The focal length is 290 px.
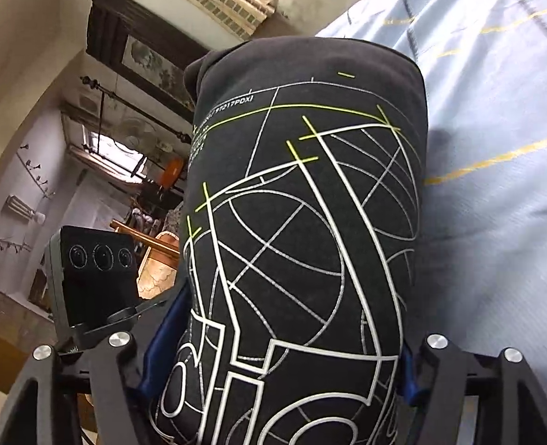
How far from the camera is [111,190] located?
4131 millimetres

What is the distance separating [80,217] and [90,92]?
2.48m

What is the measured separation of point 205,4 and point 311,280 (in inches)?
61.45

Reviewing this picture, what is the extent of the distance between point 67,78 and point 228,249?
3.16 meters

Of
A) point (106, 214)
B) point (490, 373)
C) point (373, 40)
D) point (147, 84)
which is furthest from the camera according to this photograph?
point (106, 214)

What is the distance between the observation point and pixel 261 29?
53.44 inches

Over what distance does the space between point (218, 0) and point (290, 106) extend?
143.9 cm

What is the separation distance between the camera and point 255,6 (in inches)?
43.15

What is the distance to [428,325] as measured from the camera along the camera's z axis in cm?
13.9

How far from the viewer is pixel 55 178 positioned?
3.55m

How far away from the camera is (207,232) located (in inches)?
3.67

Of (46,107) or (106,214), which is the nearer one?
(46,107)

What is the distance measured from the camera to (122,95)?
1996mm

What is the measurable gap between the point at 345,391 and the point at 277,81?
123mm

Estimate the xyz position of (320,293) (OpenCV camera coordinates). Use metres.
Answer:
(0.014, 0.021, 0.081)

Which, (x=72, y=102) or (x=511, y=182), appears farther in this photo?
(x=72, y=102)

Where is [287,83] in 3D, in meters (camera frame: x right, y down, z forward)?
(0.006, -0.061, 0.115)

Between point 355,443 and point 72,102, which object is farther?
point 72,102

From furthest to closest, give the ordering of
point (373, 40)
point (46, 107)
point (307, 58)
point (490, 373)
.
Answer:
point (46, 107)
point (373, 40)
point (307, 58)
point (490, 373)

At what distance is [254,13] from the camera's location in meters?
1.09

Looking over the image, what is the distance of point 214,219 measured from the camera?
9.4 cm

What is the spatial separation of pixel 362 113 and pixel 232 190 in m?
0.06

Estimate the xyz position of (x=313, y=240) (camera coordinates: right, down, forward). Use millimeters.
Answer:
(12, 5, 86)
